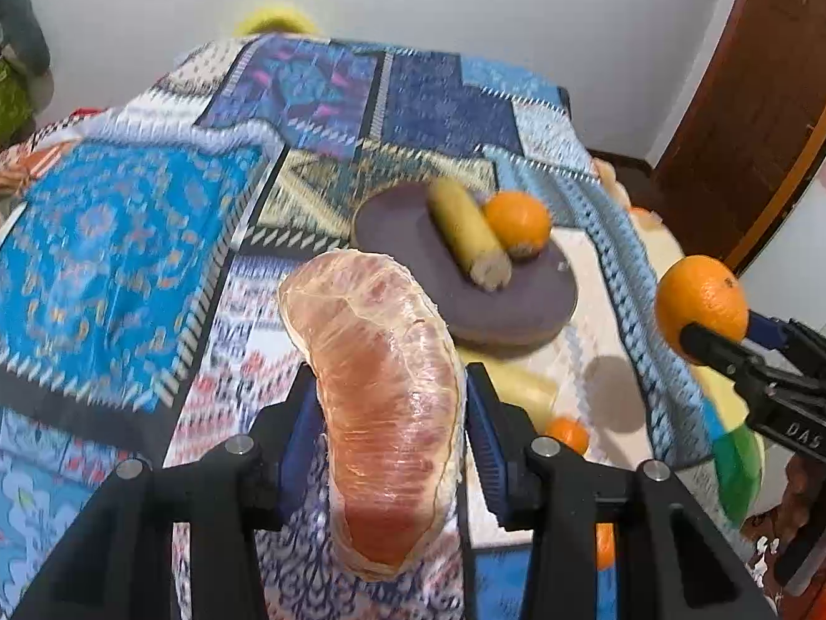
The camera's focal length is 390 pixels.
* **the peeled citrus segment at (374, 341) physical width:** 3.9 centimeters
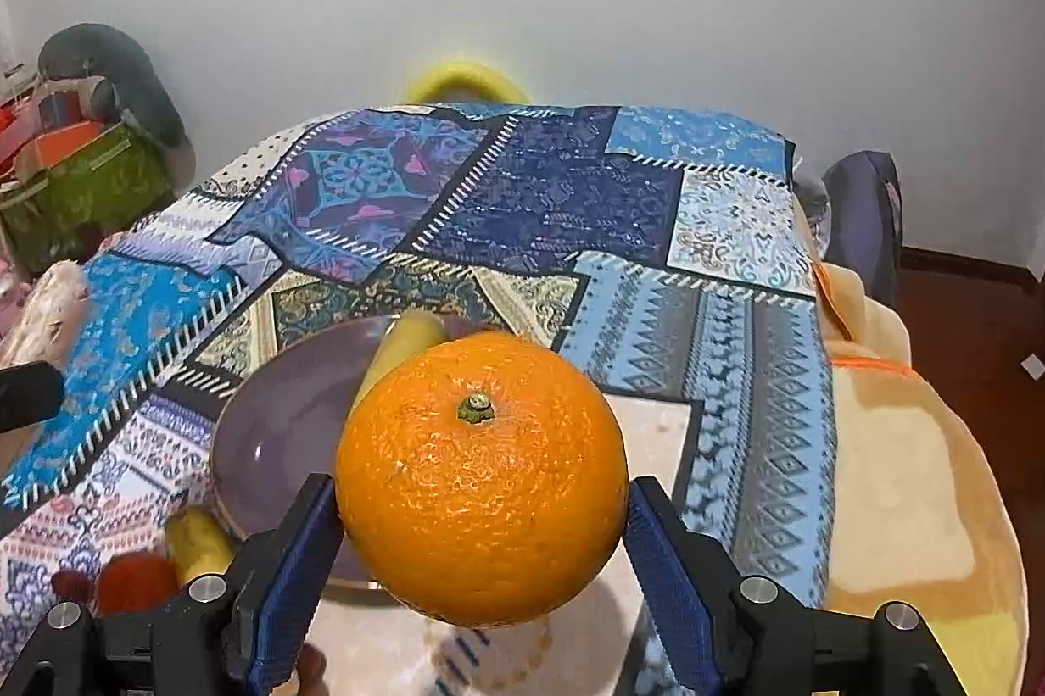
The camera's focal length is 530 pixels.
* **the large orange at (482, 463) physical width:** 5.8 centimeters
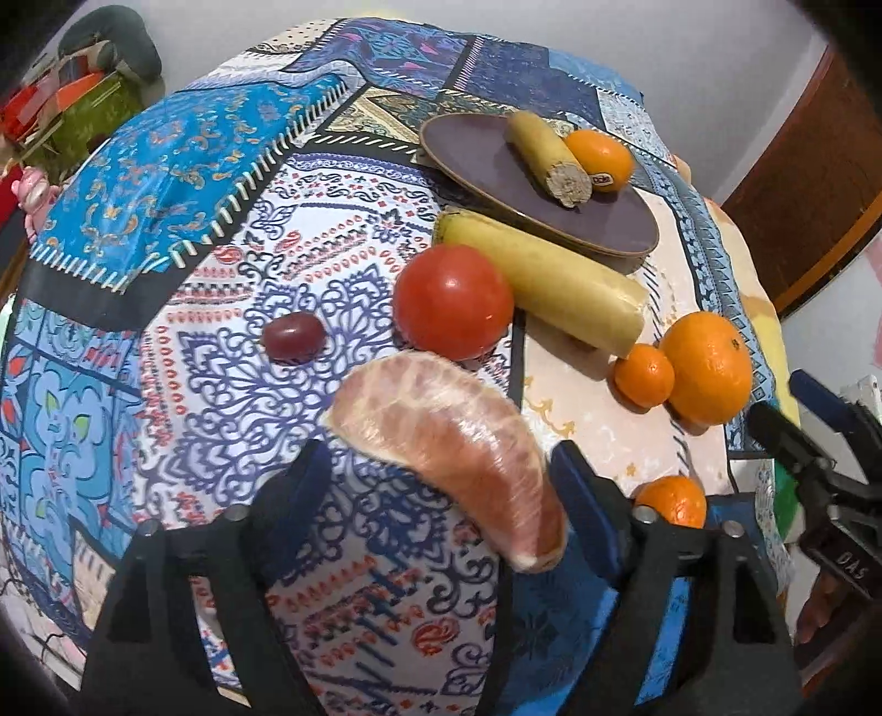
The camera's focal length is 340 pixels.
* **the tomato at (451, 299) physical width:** 4.6 centimeters
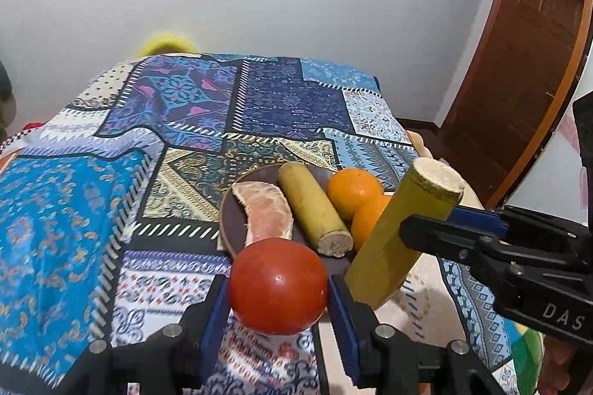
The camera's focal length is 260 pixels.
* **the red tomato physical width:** 4.3 centimeters
